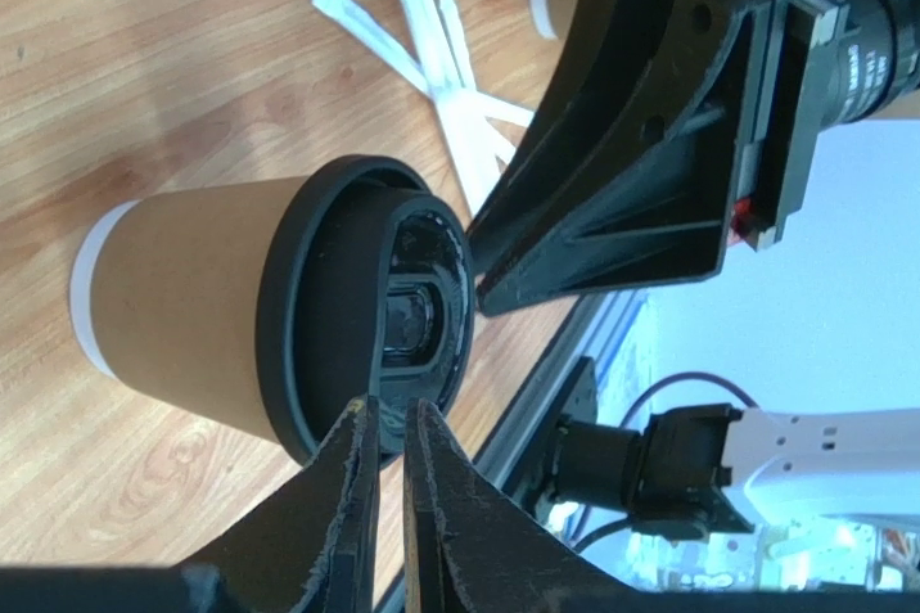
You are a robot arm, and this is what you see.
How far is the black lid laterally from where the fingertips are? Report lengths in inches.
About 0.3 inches left, I think.
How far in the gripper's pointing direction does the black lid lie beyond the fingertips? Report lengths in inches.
2.0 inches or so.
